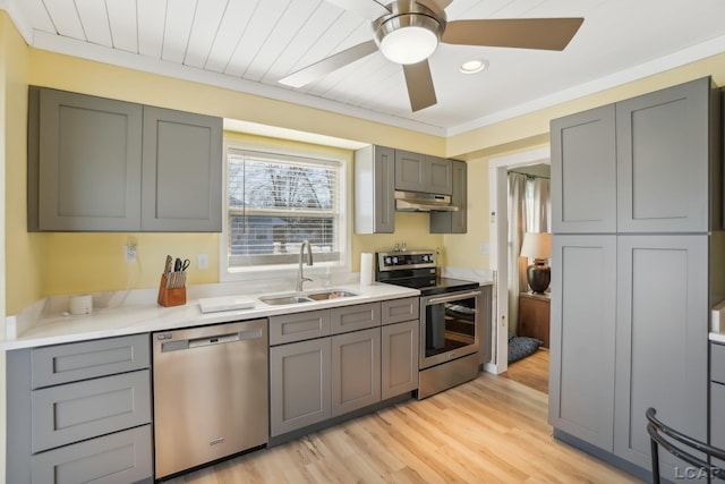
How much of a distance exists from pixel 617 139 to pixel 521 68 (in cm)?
75

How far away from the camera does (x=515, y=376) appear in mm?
3443

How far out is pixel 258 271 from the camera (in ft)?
9.23

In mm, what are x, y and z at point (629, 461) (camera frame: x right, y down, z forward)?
(1535, 1265, 1999)

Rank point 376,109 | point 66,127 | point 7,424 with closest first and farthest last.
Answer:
point 7,424 → point 66,127 → point 376,109

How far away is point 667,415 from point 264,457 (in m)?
2.32

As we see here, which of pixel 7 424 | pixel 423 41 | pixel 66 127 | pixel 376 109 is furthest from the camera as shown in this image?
pixel 376 109

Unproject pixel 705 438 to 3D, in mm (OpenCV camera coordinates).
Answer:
(1700, 972, 1724)

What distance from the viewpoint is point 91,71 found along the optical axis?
6.69 ft

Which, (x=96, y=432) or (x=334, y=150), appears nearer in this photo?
(x=96, y=432)

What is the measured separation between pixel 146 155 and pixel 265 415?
1745 mm

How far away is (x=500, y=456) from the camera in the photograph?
87.1 inches

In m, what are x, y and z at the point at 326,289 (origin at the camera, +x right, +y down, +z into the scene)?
(-0.31, 0.41, 3.00)

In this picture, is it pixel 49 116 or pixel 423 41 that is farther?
pixel 49 116

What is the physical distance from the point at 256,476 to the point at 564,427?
6.50ft

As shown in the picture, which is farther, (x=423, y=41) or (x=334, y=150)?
(x=334, y=150)

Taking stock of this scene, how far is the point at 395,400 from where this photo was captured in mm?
2875

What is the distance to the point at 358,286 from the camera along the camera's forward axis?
3.17m

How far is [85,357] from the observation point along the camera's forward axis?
1.69 meters

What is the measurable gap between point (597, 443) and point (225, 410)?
226 cm

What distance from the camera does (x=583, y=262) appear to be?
2215 millimetres

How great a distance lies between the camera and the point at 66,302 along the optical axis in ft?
6.79

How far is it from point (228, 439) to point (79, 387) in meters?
0.84
